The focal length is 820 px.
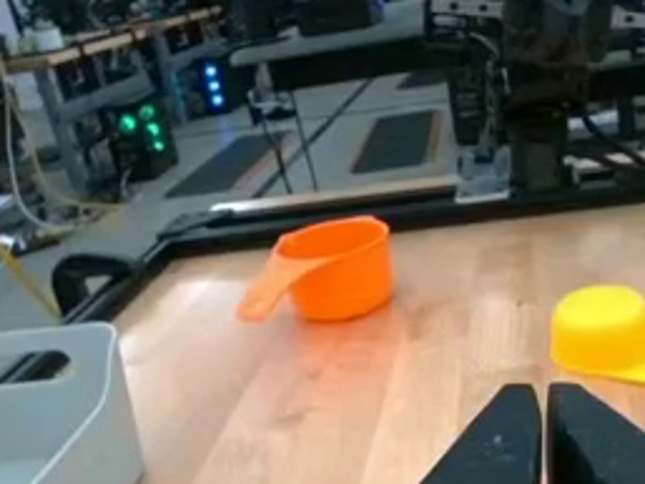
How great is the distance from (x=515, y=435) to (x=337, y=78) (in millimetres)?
1116

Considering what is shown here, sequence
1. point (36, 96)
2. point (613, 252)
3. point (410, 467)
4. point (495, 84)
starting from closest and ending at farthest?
point (410, 467), point (613, 252), point (495, 84), point (36, 96)

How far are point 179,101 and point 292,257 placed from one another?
209.15 inches

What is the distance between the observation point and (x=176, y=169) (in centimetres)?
528.1

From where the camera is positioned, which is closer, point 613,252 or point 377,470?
point 377,470

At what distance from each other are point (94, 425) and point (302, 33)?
884 mm

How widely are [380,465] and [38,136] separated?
4918 millimetres

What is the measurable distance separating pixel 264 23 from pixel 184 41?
184.66 inches

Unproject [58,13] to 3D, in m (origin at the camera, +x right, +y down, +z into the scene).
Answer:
(-1.411, -1.247, 4.877)

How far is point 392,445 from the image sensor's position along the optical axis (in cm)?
43.4

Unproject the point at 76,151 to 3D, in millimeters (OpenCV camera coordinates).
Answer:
(-1350, -500, 4942)

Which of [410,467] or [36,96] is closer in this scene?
[410,467]

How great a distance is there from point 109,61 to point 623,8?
5.119m

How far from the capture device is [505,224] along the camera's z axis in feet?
2.393

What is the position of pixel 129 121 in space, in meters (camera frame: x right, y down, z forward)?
(-1.108, -0.704, 5.143)

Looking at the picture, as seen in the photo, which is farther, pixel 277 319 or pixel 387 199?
pixel 387 199

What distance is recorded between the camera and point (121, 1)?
5081 millimetres

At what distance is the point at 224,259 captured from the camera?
0.801 metres

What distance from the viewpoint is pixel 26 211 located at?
4.537 m

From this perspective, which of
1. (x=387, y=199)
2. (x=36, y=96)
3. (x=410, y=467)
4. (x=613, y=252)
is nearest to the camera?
(x=410, y=467)

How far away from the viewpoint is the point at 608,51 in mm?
552

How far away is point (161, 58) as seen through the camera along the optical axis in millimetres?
5467

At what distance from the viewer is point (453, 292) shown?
60.7 cm
